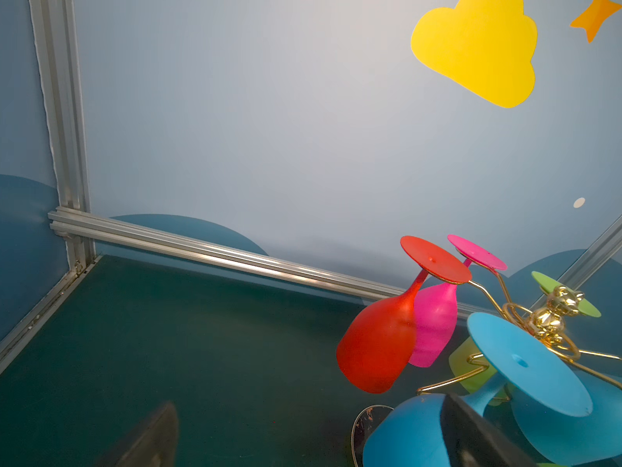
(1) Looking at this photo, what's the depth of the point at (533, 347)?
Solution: 17.8 cm from the camera.
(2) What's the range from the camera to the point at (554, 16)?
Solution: Roughly 45.3 cm from the viewpoint.
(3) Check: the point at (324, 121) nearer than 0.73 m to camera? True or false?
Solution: True
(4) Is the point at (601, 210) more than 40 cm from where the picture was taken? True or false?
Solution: True
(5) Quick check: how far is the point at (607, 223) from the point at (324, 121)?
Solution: Somewhere around 75.9 cm.
